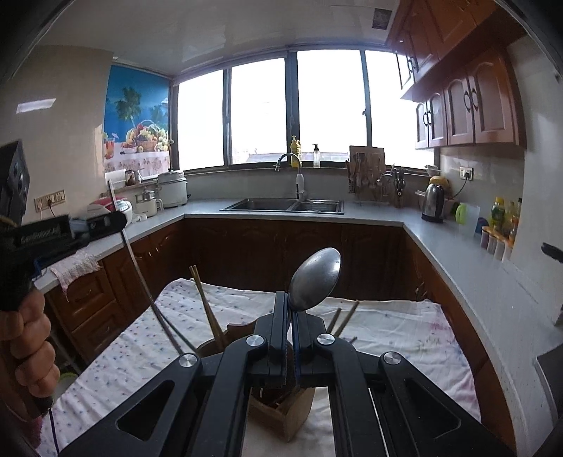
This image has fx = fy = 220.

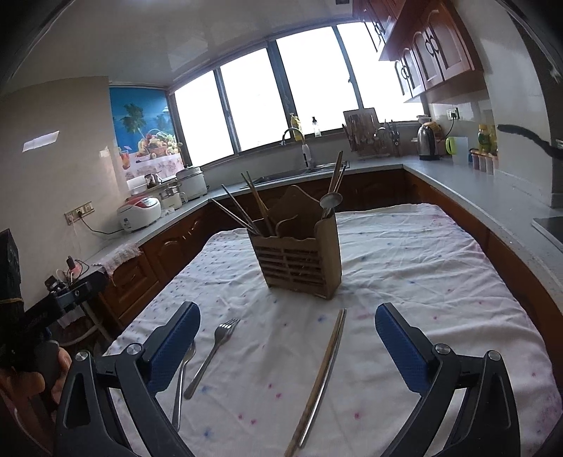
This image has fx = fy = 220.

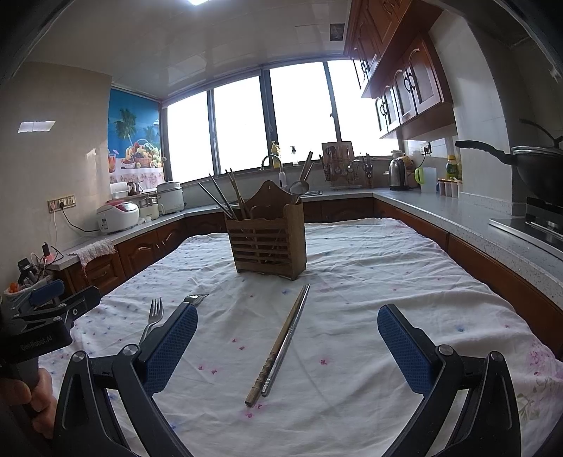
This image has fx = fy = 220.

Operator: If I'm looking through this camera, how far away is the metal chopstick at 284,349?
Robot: The camera sees the metal chopstick at 284,349 at a depth of 223 millimeters.
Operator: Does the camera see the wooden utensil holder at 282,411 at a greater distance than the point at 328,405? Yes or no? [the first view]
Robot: No.
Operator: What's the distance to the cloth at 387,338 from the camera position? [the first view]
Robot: The distance from the camera to the cloth at 387,338 is 409 millimeters.
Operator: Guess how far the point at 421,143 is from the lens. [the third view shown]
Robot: The depth at the point at 421,143 is 1464 millimeters.
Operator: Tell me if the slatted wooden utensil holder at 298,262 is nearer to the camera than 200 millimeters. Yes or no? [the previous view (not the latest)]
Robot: No.
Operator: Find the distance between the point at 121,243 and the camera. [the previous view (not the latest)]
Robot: The camera sees the point at 121,243 at a depth of 1063 millimeters.
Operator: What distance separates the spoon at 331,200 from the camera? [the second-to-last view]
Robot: The camera is separated from the spoon at 331,200 by 320 millimeters.
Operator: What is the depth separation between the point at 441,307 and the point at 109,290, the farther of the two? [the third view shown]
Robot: The range offset of the point at 109,290 beyond the point at 441,307 is 623 millimeters.
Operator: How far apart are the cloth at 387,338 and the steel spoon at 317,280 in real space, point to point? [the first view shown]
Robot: distance from the cloth at 387,338 to the steel spoon at 317,280 is roughly 423 millimeters
